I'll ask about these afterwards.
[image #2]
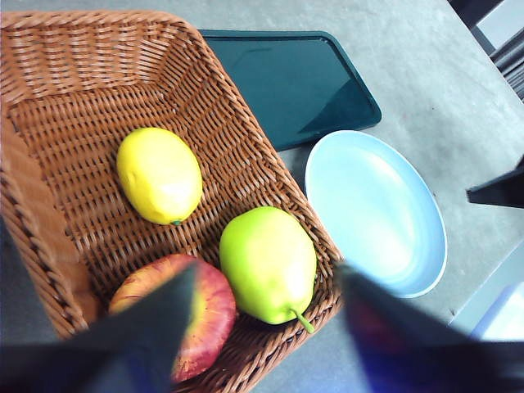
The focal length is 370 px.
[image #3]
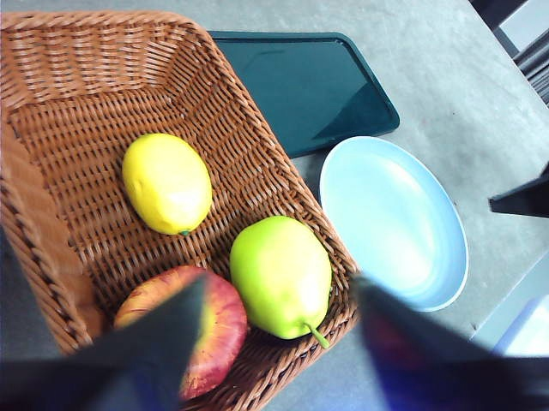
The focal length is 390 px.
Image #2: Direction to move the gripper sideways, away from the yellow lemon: right.
